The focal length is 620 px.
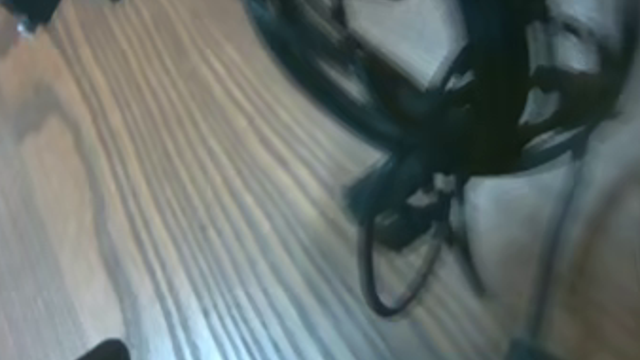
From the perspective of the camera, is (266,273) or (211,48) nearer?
(266,273)

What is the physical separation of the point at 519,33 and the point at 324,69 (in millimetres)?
48

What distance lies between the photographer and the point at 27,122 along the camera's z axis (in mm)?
423

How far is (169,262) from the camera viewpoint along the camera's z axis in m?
0.289

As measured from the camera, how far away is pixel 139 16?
397 millimetres

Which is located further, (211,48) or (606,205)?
(211,48)

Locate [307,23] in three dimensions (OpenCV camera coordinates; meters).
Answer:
(-0.003, -0.038, 0.150)

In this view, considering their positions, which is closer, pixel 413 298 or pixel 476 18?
pixel 476 18

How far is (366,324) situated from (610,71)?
12.2cm

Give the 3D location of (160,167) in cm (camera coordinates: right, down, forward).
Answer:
(-8.3, -0.7, 32.2)

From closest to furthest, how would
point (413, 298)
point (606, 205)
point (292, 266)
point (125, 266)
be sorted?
point (606, 205) < point (413, 298) < point (292, 266) < point (125, 266)

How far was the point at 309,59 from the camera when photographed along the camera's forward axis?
15.7 centimetres

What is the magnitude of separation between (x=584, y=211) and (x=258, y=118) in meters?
0.157

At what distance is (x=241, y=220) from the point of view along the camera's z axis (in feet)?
0.901

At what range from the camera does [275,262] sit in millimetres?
254

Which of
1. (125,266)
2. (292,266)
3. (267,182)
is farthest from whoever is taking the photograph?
(125,266)

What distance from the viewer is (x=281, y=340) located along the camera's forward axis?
0.781ft

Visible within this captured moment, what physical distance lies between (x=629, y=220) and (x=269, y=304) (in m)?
0.135

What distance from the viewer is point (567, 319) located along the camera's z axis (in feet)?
0.606

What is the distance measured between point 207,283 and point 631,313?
16.7 centimetres

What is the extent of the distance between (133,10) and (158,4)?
2.4 centimetres

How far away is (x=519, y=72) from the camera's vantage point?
14.7 cm

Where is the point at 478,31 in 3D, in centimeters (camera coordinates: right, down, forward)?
(3.7, -3.5, 14.2)
